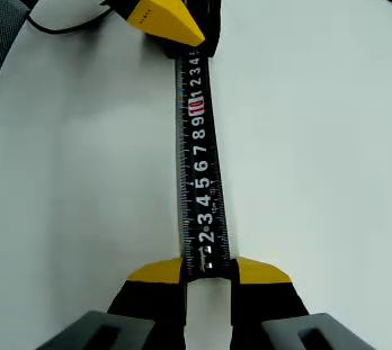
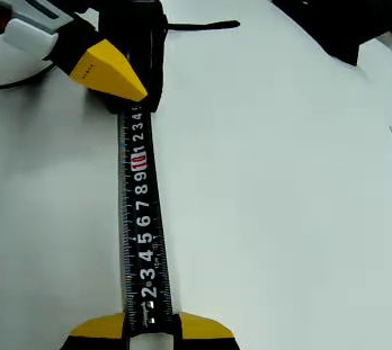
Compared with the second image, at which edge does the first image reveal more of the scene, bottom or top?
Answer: Bottom
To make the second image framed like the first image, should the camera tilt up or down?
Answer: Down
